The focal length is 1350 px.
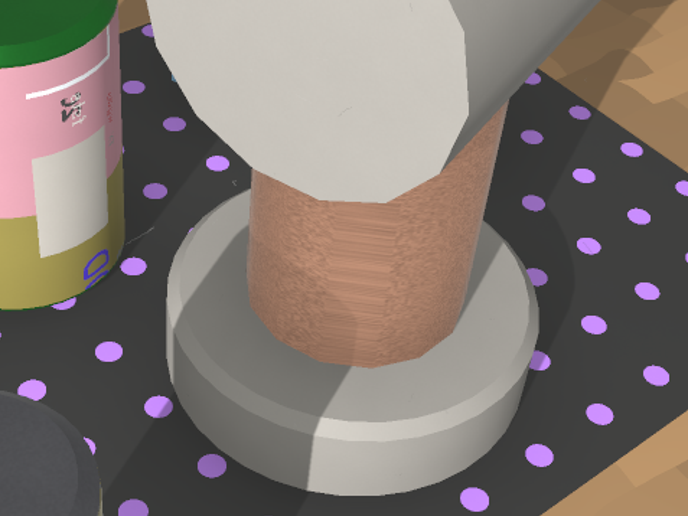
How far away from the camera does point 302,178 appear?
345mm

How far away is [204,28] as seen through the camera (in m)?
0.33

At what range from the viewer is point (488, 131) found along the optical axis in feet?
1.20

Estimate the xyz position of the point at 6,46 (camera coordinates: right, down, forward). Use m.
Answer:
(-0.097, -0.061, 0.387)

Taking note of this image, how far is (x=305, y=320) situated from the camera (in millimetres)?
403

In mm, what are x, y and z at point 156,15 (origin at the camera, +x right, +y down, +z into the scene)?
(-47, -61, 339)

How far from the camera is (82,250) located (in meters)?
0.45

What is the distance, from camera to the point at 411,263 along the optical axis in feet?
1.26

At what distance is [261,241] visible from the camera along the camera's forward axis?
0.40 metres

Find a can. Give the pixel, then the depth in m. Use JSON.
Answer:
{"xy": [5, 113], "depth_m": 0.398}

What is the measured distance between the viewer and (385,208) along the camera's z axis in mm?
366

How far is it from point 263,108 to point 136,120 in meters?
0.21
